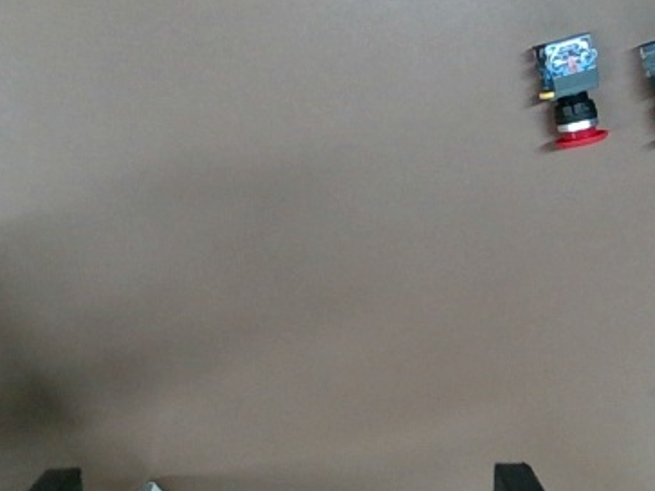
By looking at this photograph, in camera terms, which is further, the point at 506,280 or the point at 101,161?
the point at 506,280

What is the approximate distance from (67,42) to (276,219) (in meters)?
0.20

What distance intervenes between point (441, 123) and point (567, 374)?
23.5cm

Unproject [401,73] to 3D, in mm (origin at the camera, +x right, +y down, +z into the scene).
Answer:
(54, -125, 504)

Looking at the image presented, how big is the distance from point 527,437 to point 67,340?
0.38m

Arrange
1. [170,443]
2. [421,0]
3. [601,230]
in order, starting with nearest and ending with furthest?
1. [421,0]
2. [601,230]
3. [170,443]

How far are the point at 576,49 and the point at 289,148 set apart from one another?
215mm

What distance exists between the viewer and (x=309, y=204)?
0.53m

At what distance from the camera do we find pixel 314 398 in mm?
572

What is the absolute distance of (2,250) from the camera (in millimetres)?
530

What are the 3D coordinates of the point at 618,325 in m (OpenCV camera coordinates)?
(0.236, 0.065, 0.564)

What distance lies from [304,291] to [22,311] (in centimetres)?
21.9

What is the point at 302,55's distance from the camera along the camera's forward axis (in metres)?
0.50

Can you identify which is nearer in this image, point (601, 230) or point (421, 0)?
point (421, 0)

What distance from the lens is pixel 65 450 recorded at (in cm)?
57.7

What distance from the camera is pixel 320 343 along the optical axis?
55.9 centimetres

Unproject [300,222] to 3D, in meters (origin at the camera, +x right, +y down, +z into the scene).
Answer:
(-0.020, -0.017, 0.532)

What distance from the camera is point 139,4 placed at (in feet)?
1.59

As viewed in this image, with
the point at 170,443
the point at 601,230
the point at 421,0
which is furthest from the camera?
the point at 170,443

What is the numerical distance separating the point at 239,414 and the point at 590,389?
0.29 metres

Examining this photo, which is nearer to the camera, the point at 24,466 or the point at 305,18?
the point at 305,18

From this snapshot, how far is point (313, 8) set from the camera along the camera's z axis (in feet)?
1.61

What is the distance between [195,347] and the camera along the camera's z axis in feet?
1.83
